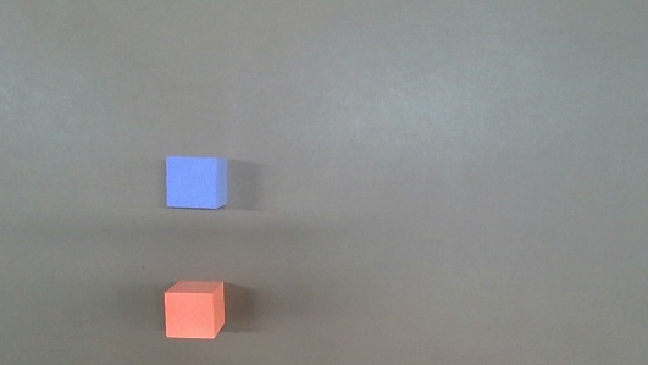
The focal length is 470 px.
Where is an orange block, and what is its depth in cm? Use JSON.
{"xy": [193, 302], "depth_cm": 59.4}
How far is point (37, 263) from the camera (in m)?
0.654
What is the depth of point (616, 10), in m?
0.566
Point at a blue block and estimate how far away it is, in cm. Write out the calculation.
Location: (195, 180)
Edge pixels: (166, 182), (226, 182)
Apparent span = 226 - 166 = 60 px
Physical span ~ 7.1 cm
Depth = focal length * physical span / apparent span = 470 * 7.1 / 60 = 55.6 cm
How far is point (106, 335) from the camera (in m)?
0.672
